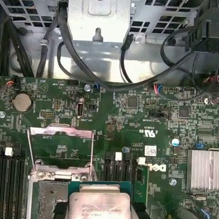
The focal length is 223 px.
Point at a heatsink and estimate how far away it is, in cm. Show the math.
Pixel: (209, 169)
Edge pixels: (209, 189), (210, 150)
Span in the image = sqrt((210 - 209)**2 + (189 - 150)**2) = 39 px
Actual span ~ 4.2 cm
Distance = focal length * actual span / span in the image = 223 * 4.2 / 39 = 24.0 cm
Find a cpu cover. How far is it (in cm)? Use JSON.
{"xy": [61, 129], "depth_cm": 24.1}
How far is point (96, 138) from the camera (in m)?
0.247
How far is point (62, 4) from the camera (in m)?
0.194
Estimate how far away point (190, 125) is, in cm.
24.6
